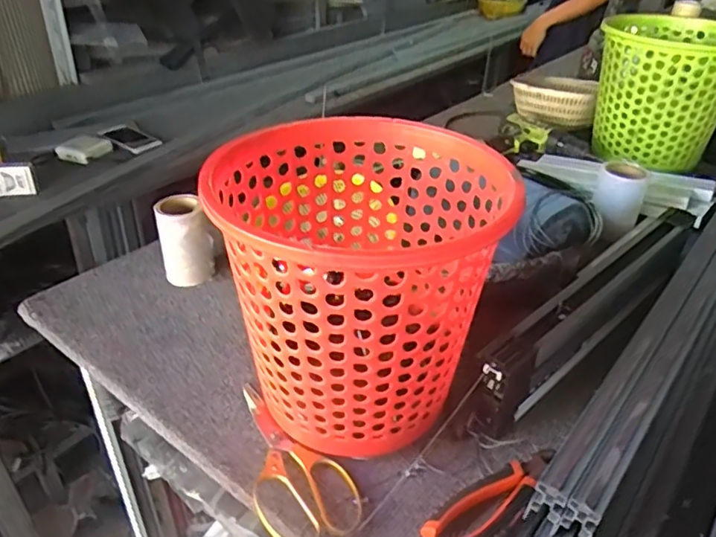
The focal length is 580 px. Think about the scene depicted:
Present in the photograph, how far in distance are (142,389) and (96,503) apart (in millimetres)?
1203

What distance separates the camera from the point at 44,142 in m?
1.246

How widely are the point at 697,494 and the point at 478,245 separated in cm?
32.7

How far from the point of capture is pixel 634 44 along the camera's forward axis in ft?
3.094

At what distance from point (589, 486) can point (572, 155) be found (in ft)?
2.526

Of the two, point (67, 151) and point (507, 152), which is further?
point (67, 151)

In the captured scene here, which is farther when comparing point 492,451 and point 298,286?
point 492,451

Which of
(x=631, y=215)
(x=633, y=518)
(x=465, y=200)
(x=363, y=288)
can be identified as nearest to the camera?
(x=363, y=288)

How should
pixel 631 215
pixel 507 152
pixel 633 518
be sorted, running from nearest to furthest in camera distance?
pixel 633 518, pixel 631 215, pixel 507 152

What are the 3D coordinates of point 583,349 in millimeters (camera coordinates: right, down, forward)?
(251, 91, 650)

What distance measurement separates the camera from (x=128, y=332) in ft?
2.160

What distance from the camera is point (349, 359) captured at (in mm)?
436

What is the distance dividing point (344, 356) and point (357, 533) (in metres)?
0.155

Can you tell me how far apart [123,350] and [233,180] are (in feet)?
0.866

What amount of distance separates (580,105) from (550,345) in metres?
0.746

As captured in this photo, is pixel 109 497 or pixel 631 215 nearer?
pixel 631 215

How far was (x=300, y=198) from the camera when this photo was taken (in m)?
0.584

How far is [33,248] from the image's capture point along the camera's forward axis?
48.08 inches

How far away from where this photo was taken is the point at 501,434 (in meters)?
0.560

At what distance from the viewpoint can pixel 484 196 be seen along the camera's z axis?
519 mm

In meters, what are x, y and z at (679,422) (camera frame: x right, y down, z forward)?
(0.290, 0.138, 0.526)

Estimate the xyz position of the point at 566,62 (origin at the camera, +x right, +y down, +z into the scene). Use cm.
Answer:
(58.0, -57.3, 162.7)

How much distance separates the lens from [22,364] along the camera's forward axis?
1545mm
